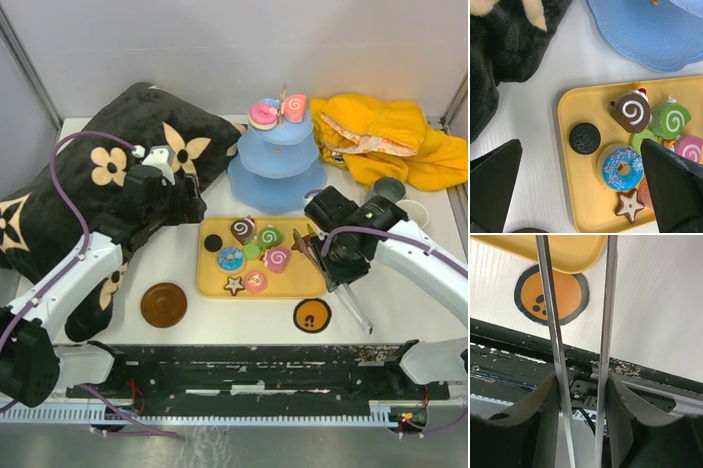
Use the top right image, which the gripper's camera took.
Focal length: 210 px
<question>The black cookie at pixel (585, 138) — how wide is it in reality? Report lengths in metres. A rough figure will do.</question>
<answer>About 0.05 m, judging by the image.</answer>
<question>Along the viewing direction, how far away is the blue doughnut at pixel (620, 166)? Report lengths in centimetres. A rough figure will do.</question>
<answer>Depth: 30 cm.</answer>
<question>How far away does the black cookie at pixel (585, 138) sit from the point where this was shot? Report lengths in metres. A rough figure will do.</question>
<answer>Approximately 0.30 m.</answer>
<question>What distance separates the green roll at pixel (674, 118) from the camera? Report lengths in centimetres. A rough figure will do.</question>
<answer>The camera is 32 cm from the green roll at pixel (674, 118).</answer>
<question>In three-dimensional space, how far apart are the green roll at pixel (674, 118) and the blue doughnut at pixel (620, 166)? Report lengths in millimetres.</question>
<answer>About 113 mm, straight-line.</answer>
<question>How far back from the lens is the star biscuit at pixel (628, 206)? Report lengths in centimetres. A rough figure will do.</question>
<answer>Looks like 32 cm.</answer>
